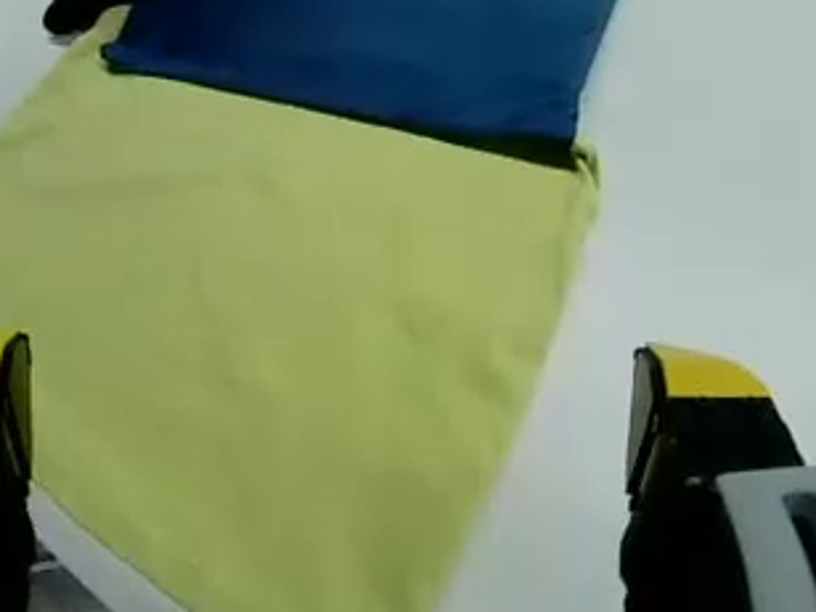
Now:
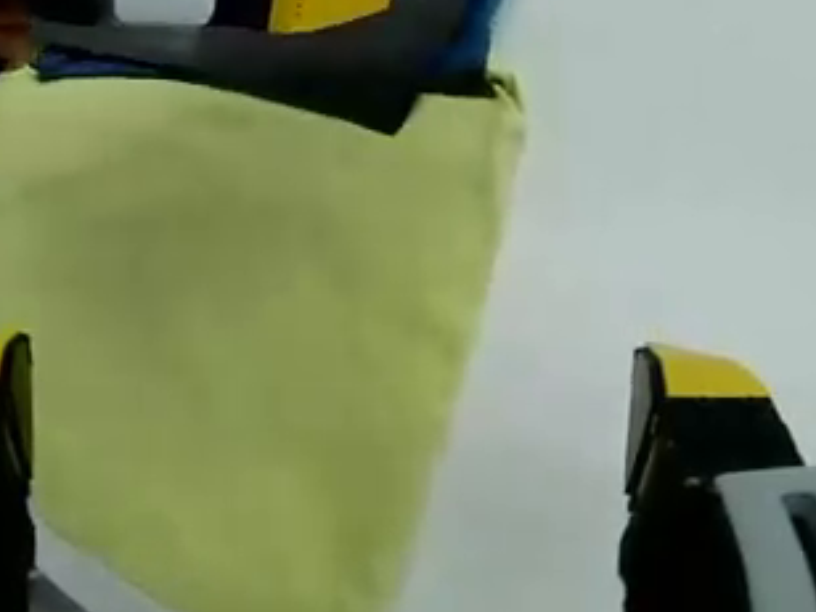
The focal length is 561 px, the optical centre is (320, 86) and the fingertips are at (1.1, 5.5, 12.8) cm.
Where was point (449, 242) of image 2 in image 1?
[516, 301]
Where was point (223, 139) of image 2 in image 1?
[299, 161]
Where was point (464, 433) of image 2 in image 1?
[515, 488]
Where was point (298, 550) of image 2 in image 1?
[330, 577]
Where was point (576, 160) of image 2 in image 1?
[641, 241]
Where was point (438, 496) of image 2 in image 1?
[481, 545]
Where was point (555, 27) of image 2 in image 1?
[634, 103]
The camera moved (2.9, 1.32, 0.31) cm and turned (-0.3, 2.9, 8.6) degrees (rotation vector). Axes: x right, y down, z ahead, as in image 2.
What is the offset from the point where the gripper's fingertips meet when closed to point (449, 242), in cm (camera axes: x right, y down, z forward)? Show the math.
Match in image 1: (516, 301)
Lens distortion: too large to triangulate
Depth by eye ≈ 19.5 cm
Right of the camera ≈ 4.7 cm
Down from the camera ≈ 5.7 cm
From the fingertips = (right, down, depth) − fingertips = (4.7, 5.7, 19.5) − (1.1, 5.5, 12.8) = (3.6, 0.2, 6.7) cm
Would the fingertips close on that exact spot? no
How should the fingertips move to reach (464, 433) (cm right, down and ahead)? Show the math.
Match in image 1: (515, 488)
Lens distortion: too large to triangulate
Depth by eye ≈ 14.7 cm
Right of the camera ≈ 4.5 cm
Down from the camera ≈ 10.8 cm
From the fingertips = (right, down, depth) − fingertips = (4.5, 10.8, 14.7) − (1.1, 5.5, 12.8) = (3.4, 5.3, 1.9) cm
Would the fingertips close on that exact spot? no
